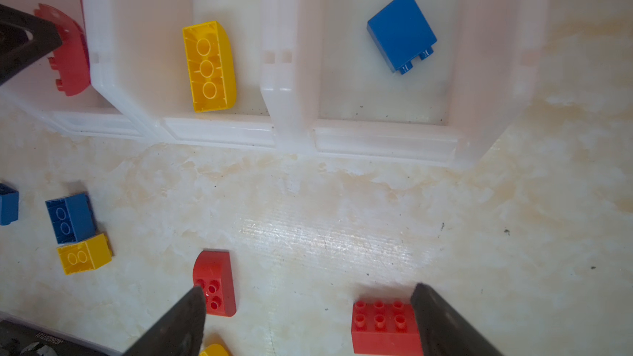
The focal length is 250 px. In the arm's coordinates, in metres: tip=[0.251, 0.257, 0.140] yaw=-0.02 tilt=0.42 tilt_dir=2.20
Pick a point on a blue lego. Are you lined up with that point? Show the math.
Blue lego: at (401, 32)
Where the gripper would land: (342, 200)
Offset right in the picture ≈ 0.041 m
Offset up in the picture ≈ 0.122 m
Picture right, in the arm's axes = (cos(yaw), sin(yaw)) = (cos(-0.02), sin(-0.02)) = (1.000, -0.020)
Picture up, in the arm's axes = (-sin(yaw), cos(yaw)) = (0.020, 1.000)
Move = offset right × picture right + offset up × picture up = 0.041 × (1.000, -0.020) + 0.122 × (0.020, 1.000) = (0.043, 0.121) m
Target = tip + move = (0.251, 0.257) + (0.043, 0.121) = (0.294, 0.378) m
Length of the move = √(0.043² + 0.121²) = 0.128 m
Lined up (within 0.02 m)? 0.128 ≥ 0.02, so no
